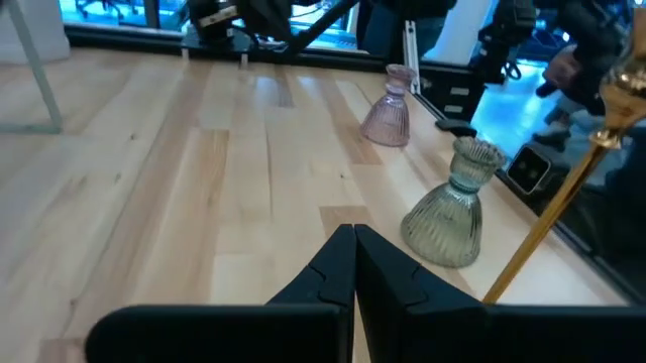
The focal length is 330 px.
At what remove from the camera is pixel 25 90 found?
0.424m

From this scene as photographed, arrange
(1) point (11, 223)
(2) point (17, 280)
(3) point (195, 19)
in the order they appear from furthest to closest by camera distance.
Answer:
(3) point (195, 19) → (1) point (11, 223) → (2) point (17, 280)

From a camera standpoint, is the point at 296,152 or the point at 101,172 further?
the point at 296,152

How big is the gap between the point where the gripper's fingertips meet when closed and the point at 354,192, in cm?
23.3

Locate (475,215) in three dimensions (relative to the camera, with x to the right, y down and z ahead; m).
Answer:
(0.123, 0.025, 0.265)

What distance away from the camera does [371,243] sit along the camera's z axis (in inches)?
3.50

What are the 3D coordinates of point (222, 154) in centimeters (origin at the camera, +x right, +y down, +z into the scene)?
(-11.5, -3.4, 36.5)

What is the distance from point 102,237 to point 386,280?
0.257 metres

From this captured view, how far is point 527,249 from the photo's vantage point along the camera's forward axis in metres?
0.163

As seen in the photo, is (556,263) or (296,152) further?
(296,152)

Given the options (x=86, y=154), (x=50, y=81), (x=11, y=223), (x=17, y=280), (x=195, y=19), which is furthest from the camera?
(x=50, y=81)

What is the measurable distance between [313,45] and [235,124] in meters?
0.374

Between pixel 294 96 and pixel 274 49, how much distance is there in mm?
186

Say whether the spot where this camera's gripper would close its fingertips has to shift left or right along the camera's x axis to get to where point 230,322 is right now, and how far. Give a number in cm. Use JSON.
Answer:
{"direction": "left", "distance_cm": 2.0}

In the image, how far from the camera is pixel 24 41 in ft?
0.998

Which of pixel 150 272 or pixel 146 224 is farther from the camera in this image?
pixel 146 224

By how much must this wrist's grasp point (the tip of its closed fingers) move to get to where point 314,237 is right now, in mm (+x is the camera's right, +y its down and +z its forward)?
(-19, 26, 171)

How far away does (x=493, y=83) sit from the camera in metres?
0.768

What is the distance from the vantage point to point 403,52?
0.680 metres

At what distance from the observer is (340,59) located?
687mm

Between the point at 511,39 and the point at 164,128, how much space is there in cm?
73.2

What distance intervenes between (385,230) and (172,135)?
26.9cm

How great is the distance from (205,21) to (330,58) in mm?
314

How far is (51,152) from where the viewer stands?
0.324m

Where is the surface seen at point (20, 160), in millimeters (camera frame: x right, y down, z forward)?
(-289, -23, 307)

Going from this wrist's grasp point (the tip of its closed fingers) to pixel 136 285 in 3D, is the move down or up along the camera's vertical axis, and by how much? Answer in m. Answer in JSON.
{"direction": "down", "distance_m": 0.049}

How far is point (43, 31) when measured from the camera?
0.492 meters
